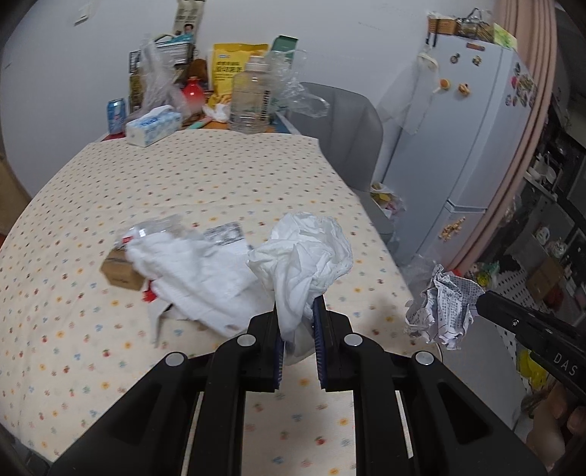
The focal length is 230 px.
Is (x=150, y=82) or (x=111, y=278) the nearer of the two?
(x=111, y=278)

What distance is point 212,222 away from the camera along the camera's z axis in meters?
0.298

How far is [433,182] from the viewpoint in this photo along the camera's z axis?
100.7 cm

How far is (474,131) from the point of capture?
716 mm

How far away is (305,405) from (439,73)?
1366mm

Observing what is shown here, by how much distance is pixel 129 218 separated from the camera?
10.78 inches

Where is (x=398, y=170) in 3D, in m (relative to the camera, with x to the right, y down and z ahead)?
(0.623, -0.399, 1.241)

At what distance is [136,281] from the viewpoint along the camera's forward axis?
195mm

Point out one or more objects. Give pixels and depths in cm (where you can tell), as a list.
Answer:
- tissue box [153,125]: 44.3 cm
- white plastic bag [191,275]: 16.5 cm
- small brown box [121,273]: 18.3 cm
- fridge [469,146]: 76.4 cm
- crumpled white tissue [303,252]: 10.7 cm
- clear wrapper [161,227]

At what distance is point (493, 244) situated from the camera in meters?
1.332

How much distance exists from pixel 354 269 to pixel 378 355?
0.723 ft

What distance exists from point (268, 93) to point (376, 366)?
64.6 centimetres

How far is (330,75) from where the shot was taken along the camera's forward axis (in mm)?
911

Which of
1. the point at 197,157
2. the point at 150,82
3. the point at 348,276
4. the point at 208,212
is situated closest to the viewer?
the point at 348,276

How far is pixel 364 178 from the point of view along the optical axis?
1.085 m

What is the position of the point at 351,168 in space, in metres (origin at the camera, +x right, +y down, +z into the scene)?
(0.286, -0.340, 1.085)

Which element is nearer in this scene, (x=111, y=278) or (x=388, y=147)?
(x=111, y=278)

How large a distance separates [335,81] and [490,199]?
1070 millimetres
